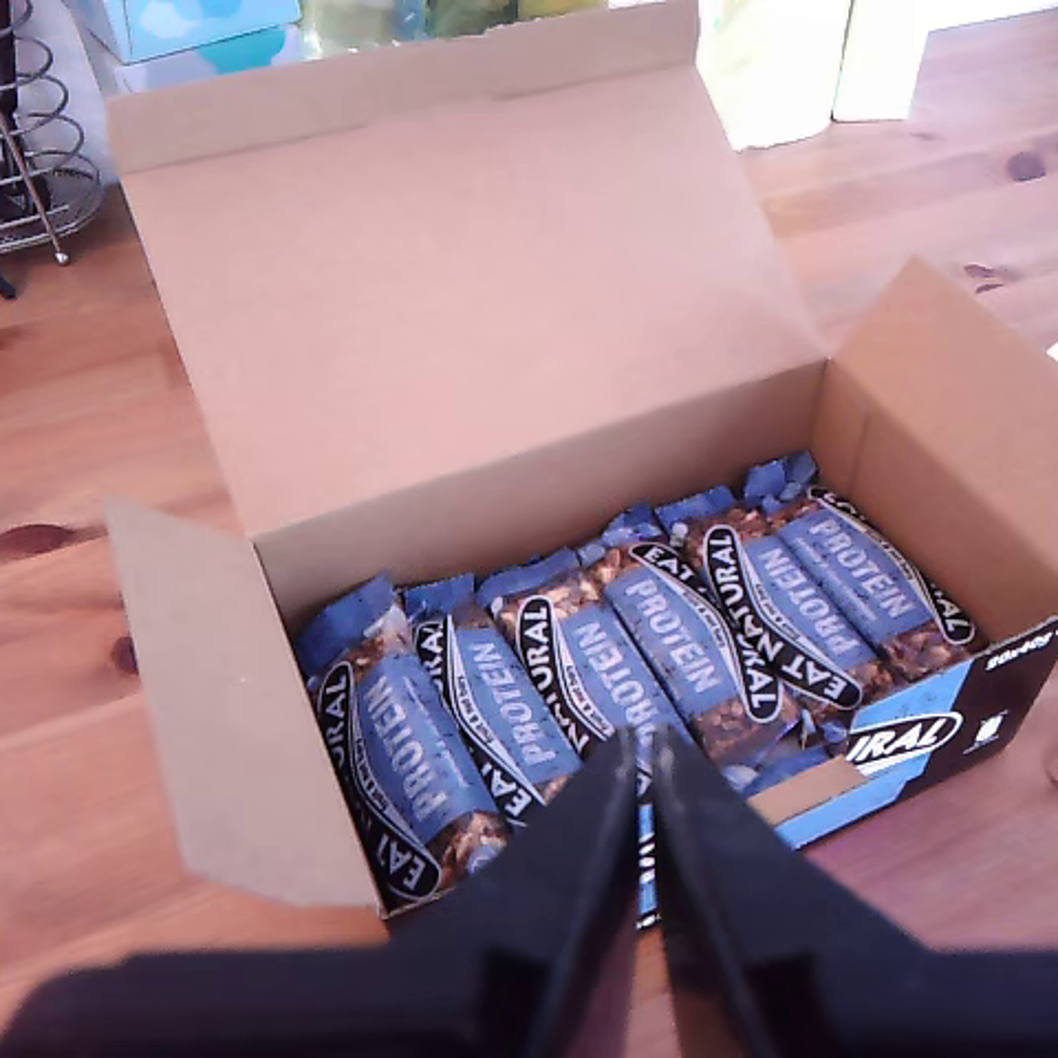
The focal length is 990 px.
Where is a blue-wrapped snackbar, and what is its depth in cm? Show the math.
Location: (521, 750)
Edge pixels: (452, 714), (526, 674)
Size in pixels = √((526 − 452)² + (714 − 674)²) = 84 px
Real size ≈ 2.9 cm
Depth = focal length × real size ÷ size in pixels = 990 × 2.9 ÷ 84 = 34.2 cm
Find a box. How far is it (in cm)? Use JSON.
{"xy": [521, 320], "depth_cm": 37.0}
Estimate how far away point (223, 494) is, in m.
0.469
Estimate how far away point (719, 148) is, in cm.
40.9
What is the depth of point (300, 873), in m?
0.235
